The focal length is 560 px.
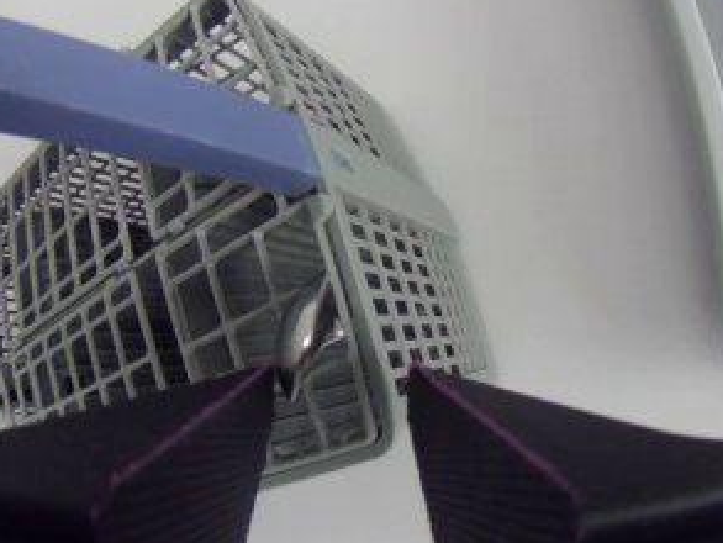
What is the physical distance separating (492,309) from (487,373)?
1.06 inches

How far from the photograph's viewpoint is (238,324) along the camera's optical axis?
13.5 cm

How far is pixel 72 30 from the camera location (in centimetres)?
40.8

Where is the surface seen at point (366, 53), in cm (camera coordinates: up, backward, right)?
(11.0, -26.8, 0.3)

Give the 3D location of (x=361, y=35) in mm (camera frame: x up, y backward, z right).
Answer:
(120, -270, 0)

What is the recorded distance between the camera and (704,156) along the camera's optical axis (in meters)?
0.16

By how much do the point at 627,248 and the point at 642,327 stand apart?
3.2 cm

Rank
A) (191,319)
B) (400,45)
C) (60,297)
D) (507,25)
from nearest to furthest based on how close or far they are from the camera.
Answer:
1. (191,319)
2. (60,297)
3. (507,25)
4. (400,45)

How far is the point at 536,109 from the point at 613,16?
0.06m

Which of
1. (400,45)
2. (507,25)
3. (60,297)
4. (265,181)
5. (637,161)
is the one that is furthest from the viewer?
(400,45)

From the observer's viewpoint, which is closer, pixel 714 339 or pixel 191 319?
pixel 191 319

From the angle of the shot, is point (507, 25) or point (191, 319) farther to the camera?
point (507, 25)

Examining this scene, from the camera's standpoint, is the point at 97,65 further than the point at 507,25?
No

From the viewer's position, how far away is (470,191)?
23.8 centimetres

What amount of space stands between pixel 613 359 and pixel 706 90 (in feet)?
0.35

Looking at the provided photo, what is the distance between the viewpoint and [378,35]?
26.5cm

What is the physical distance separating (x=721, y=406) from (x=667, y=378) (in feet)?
0.09

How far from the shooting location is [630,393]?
0.656ft

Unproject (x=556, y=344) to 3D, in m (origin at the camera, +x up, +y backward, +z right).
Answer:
(-0.030, -0.216, 0.079)

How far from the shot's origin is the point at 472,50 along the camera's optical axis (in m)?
0.24

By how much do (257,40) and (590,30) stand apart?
0.16 meters

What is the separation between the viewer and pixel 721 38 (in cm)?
18.6

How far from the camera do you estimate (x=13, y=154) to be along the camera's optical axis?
0.43 meters
